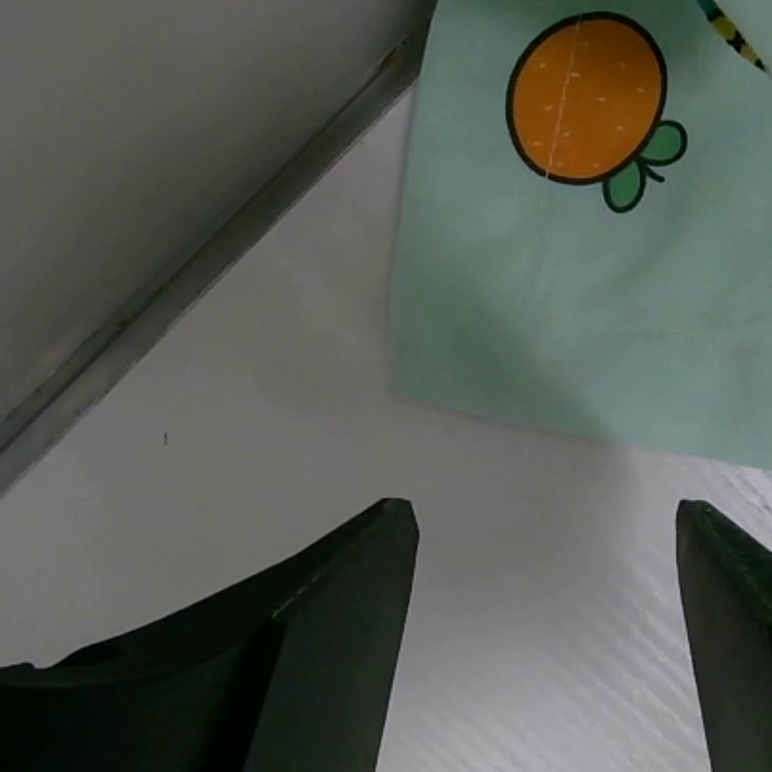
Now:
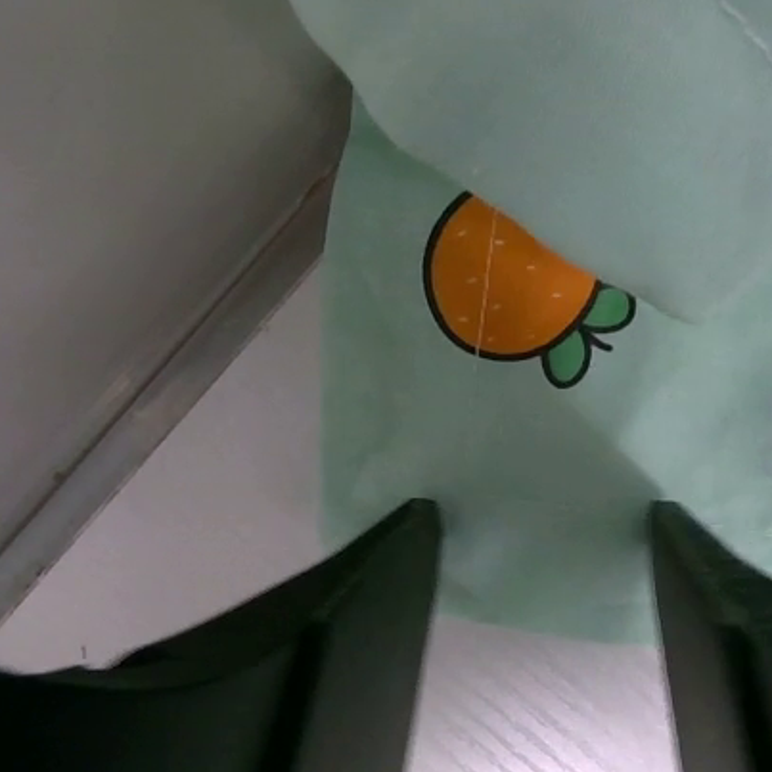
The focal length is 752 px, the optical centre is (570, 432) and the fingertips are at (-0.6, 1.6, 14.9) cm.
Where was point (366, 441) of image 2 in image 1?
[442, 251]
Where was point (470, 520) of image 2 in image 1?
[531, 330]
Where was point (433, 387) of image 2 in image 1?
[507, 205]
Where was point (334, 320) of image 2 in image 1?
[423, 138]
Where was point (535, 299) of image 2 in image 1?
[601, 130]
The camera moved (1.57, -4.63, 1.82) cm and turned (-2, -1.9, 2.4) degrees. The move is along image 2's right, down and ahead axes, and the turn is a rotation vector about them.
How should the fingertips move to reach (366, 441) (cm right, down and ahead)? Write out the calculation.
Same point in image 1: (442, 251)
Lens distortion: small
With the camera's turn undone = (442, 251) rotated by (2, 1.9, -2.4) degrees = (458, 229)
Disparity in y = 229 - 441 = -212 px
Pixels from centre = 229 - 432 = -203 px
Depth = (focal length × move down - pixels from centre × move ahead) / disparity = (752 × (-4.63) - (-203) × 1.82) / (-212) = (-3481.76 - (-369.46)) / (-212) = -3112.3 / (-212) = 14.7 cm
Right of the camera = (x - centre x) × depth / focal length = (366 - 570) × 14.7 / 752 = -4.0 cm
Down from the camera = (y - centre y) × depth / focal length = (441 - 432) × 14.7 / 752 = 0.2 cm
From the fingertips = (right, down, depth) - fingertips = (-4.0, 0.2, 14.7) - (-0.6, 1.6, 14.9) = (-3.4, -1.4, -0.2) cm
Would the fingertips close on that exact spot? maybe
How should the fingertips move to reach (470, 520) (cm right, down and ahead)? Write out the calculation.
Same point in image 1: (531, 330)
Lens distortion: small
With the camera's turn undone = (531, 330) rotated by (2, 1.9, -2.4) degrees = (551, 304)
Disparity in y = 304 - 520 = -216 px
Pixels from centre = 304 - 432 = -128 px
Depth = (focal length × move down - pixels from centre × move ahead) / disparity = (752 × (-4.63) - (-128) × 1.82) / (-216) = (-3481.76 - (-232.96)) / (-216) = -3248.8 / (-216) = 15.0 cm
Right of the camera = (x - centre x) × depth / focal length = (470 - 570) × 15.0 / 752 = -2.0 cm
Down from the camera = (y - centre y) × depth / focal length = (520 - 432) × 15.0 / 752 = 1.8 cm
From the fingertips = (right, down, depth) - fingertips = (-2.0, 1.8, 15.0) - (-0.6, 1.6, 14.9) = (-1.4, 0.2, 0.1) cm
Would the fingertips close on that exact spot? yes
